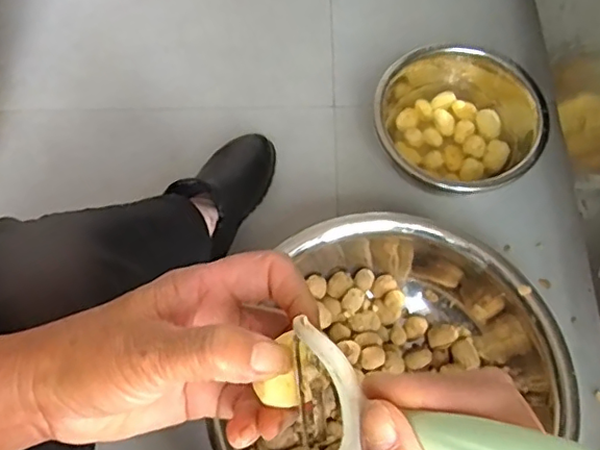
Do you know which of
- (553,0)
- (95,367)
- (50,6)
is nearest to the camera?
(95,367)

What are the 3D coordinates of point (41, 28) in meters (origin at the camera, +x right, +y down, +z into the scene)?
(-0.441, -0.335, 1.008)

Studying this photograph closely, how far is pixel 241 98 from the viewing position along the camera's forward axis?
3.079ft

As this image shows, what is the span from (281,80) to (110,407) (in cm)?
76.4

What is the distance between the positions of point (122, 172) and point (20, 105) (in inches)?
8.66

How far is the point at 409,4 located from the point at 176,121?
43.7 centimetres

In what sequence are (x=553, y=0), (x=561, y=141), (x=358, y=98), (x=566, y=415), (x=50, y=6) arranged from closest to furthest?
(x=566, y=415) < (x=553, y=0) < (x=561, y=141) < (x=358, y=98) < (x=50, y=6)

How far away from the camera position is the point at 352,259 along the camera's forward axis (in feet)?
2.563

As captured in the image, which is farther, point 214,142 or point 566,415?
point 214,142

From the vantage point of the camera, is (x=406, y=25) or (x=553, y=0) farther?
(x=406, y=25)

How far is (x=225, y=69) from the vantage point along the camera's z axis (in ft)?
3.122

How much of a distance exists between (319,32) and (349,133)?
0.198 metres

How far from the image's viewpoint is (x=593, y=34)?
648 millimetres

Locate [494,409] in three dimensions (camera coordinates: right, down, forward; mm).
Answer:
(63, 60, 193)

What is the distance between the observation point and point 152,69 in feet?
3.136

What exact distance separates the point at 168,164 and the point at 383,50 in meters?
0.394

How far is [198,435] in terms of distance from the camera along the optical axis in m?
0.742

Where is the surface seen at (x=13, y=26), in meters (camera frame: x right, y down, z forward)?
(-0.492, -0.340, 1.015)

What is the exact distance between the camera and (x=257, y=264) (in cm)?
29.4

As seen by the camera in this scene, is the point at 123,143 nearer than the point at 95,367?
No

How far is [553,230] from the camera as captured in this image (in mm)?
852

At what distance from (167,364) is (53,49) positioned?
89.7 cm

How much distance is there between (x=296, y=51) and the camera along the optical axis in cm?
97.0
